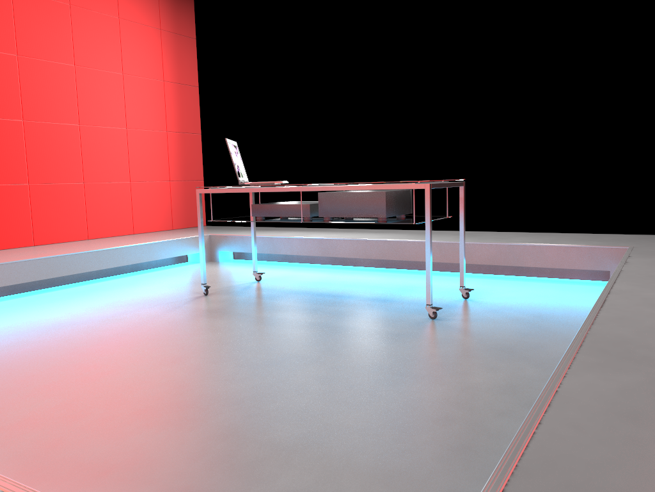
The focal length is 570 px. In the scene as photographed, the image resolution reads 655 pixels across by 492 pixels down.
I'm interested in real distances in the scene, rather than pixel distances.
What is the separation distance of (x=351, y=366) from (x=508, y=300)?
4.65 ft

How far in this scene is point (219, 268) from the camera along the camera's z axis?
4.76 meters

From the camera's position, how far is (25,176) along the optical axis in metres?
4.52

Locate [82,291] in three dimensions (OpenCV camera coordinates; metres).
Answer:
(-1.68, 0.31, 3.89)

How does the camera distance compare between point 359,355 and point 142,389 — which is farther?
point 359,355

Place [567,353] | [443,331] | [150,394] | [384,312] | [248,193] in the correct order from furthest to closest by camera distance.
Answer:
[248,193]
[384,312]
[443,331]
[150,394]
[567,353]

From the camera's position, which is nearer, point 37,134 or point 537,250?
point 537,250

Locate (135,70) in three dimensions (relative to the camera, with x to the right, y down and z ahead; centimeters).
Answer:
(-183, -167, 540)

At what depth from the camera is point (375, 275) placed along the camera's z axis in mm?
4206

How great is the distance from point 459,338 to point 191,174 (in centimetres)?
429

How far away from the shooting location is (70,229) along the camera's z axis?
16.0 feet

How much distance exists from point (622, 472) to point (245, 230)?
4.80 meters

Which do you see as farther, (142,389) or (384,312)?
(384,312)

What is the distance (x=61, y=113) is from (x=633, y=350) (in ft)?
15.4

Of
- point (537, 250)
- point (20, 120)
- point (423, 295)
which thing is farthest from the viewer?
point (20, 120)

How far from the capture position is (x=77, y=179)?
4.91 meters

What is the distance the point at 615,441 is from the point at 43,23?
5.07m

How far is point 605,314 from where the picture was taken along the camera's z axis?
182 cm

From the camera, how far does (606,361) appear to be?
1.37m

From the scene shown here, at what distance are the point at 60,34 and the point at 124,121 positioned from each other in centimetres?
89

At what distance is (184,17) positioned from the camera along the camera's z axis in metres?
5.91

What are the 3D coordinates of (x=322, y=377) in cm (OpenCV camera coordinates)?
(-2, 47, 205)

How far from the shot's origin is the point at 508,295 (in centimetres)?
336
